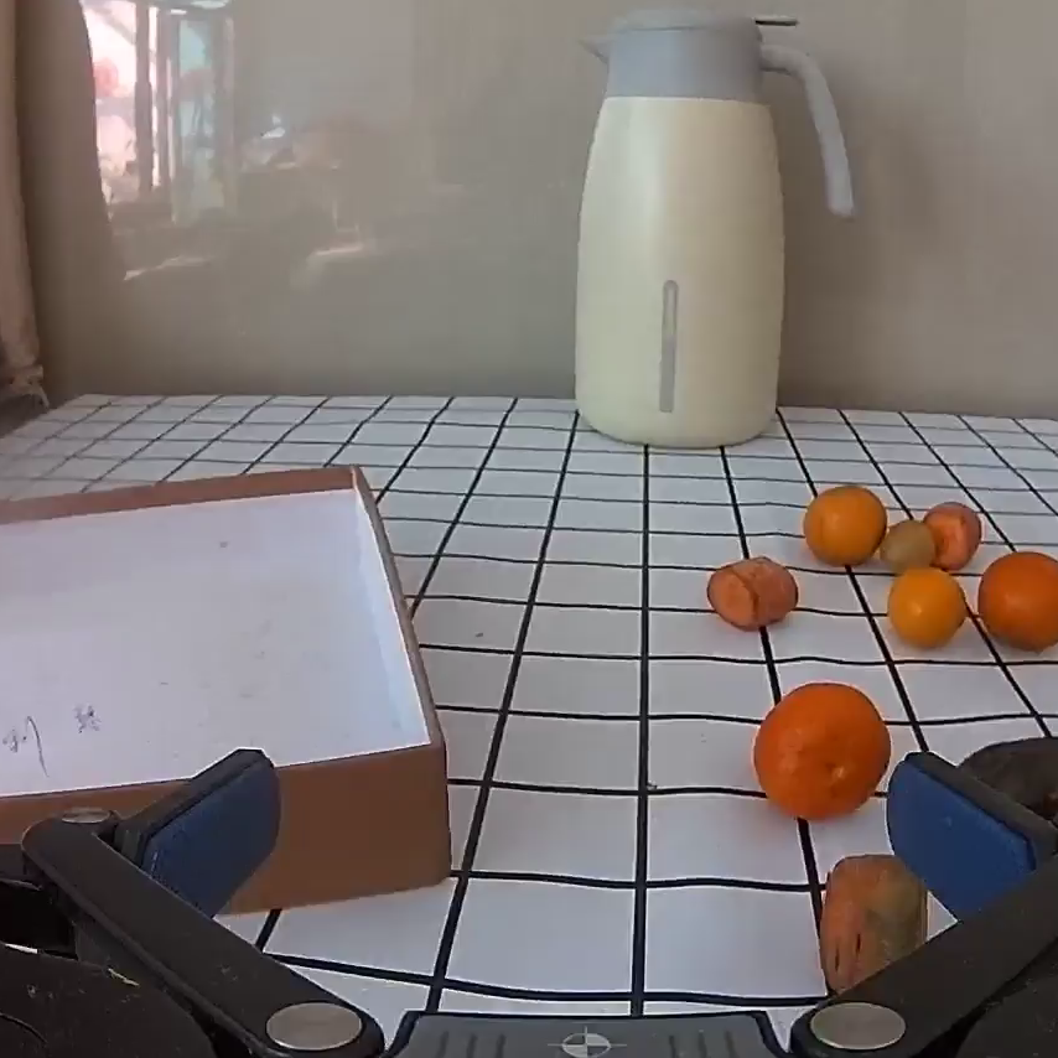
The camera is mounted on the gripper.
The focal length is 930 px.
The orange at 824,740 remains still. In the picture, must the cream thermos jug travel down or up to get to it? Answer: down
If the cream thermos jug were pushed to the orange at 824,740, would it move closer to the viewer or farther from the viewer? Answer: closer
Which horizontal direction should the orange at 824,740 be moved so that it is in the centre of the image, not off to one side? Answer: left
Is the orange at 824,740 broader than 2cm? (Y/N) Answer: Y
